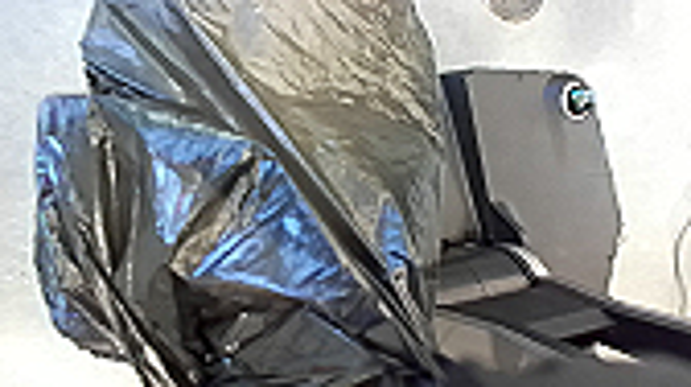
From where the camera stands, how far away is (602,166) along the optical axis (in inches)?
22.38

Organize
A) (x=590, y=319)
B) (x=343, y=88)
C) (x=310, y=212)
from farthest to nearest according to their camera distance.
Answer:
(x=590, y=319)
(x=343, y=88)
(x=310, y=212)

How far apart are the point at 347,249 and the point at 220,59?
9.1 cm

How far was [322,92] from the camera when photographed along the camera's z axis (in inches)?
7.02

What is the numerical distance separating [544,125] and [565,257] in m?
0.192

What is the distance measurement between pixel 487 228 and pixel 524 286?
4.96 inches

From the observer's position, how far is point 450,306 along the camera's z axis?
1.128 feet

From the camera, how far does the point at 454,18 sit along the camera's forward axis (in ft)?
2.609

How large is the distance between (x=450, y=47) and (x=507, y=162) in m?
0.420

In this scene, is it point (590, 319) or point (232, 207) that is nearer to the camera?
point (232, 207)

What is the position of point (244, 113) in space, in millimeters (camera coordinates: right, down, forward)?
(-40, -32, 149)

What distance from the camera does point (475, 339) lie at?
0.293m

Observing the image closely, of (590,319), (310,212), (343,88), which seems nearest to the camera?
(310,212)

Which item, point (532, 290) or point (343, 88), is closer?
point (343, 88)

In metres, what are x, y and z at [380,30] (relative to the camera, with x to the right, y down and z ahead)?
(0.020, -0.091, 0.208)

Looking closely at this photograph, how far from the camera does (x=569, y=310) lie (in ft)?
0.985

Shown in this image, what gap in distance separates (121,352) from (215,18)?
158mm

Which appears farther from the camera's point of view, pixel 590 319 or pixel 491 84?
pixel 491 84

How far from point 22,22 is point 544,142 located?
81.3 centimetres

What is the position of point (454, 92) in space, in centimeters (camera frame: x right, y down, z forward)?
(15.6, -14.5, 53.5)

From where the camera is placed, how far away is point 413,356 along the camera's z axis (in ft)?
0.437

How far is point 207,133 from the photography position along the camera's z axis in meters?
0.143

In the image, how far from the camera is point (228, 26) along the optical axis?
15.7 centimetres
